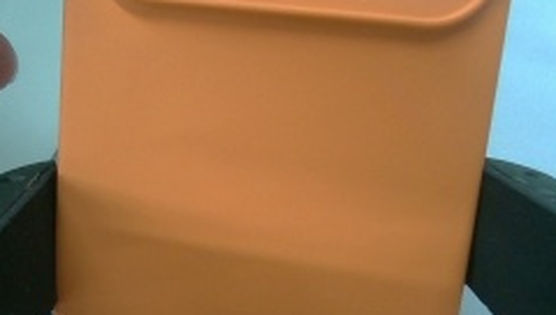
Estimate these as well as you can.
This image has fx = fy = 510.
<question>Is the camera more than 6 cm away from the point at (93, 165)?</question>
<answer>yep</answer>
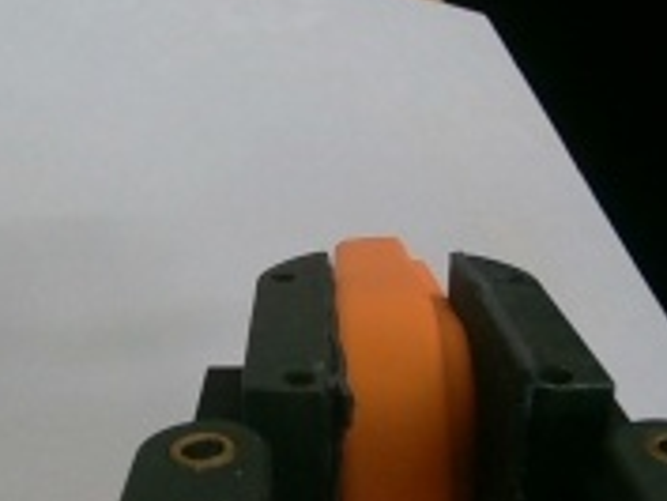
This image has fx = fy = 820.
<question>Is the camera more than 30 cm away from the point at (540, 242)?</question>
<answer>yep</answer>
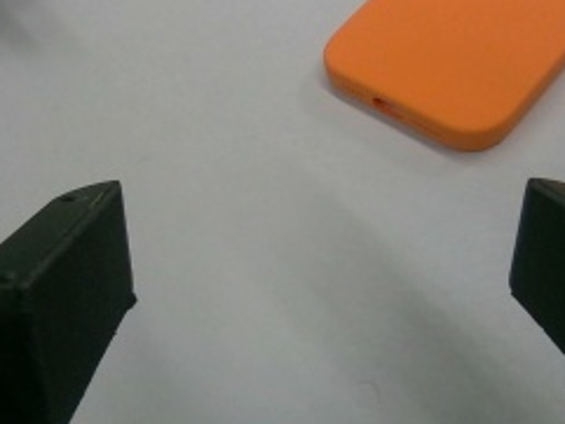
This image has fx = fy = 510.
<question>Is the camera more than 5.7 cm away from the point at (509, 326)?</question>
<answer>yep</answer>
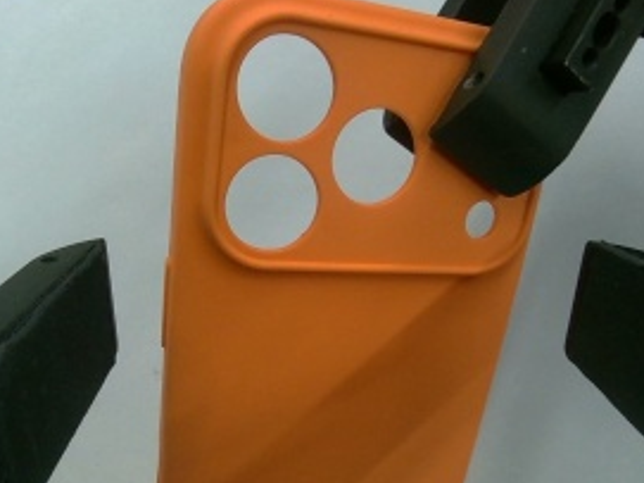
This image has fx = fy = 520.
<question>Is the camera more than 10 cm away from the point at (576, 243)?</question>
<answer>yep</answer>
